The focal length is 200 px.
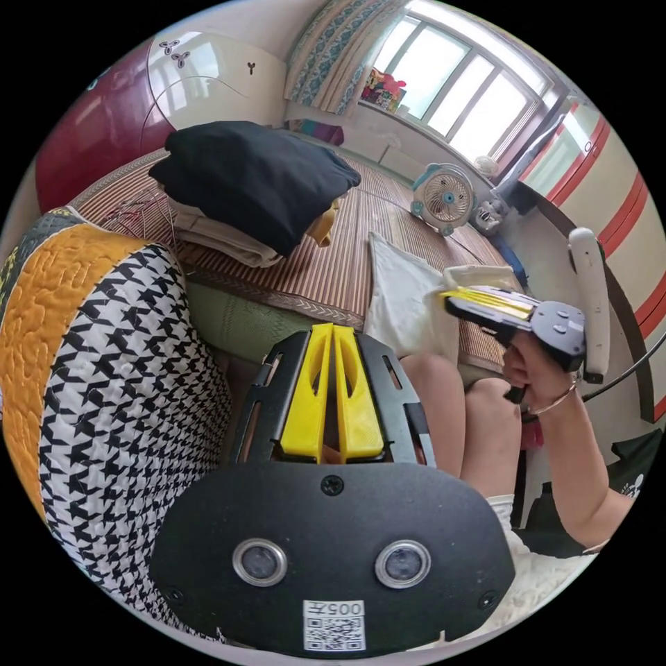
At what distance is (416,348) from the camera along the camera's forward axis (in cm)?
36.2

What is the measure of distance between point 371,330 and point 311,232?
0.200m

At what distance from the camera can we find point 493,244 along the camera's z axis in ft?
4.399

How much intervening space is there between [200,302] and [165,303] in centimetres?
10.6

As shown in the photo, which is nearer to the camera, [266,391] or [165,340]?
[266,391]

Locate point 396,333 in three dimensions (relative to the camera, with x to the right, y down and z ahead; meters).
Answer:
(0.112, -0.009, 0.350)

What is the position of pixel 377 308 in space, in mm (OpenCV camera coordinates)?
(81, -58, 374)

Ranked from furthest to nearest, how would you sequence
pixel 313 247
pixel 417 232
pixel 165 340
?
pixel 417 232 → pixel 313 247 → pixel 165 340

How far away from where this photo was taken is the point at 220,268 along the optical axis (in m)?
0.299

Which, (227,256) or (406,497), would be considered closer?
(406,497)

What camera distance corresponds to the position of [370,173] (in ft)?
3.130

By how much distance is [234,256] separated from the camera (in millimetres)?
297

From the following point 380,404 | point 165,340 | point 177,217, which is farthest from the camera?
point 177,217

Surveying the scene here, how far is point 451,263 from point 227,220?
0.759 meters

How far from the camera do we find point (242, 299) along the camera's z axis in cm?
29.8

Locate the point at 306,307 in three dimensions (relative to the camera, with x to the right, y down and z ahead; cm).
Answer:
(-4.9, -5.2, 33.3)

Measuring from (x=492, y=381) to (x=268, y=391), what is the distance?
45.7 cm

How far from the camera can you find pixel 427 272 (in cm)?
53.0

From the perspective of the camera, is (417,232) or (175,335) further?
(417,232)

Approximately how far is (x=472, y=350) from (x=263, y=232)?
0.555 meters

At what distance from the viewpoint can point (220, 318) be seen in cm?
28.5

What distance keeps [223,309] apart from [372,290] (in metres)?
0.290

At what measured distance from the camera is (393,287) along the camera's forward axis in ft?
1.392
